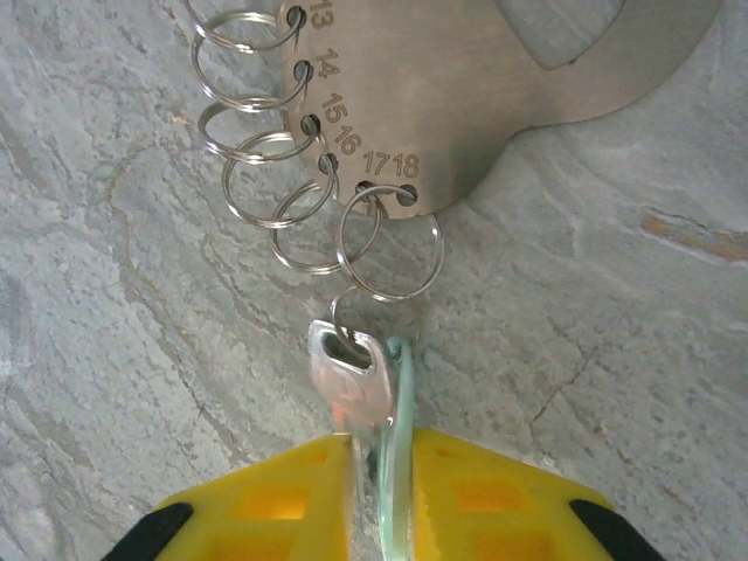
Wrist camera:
Input: how far the small key @ 357,386 from gripper fingers
Output: 15 millimeters
Input: Which way in the onboard image, up or down, gets the tool pointing at the metal tag @ 422,87?
Output: up
Input: How far forward, along the gripper's axis, is the metal tag @ 422,87 from the tips of the jaws?
Output: 27 millimeters
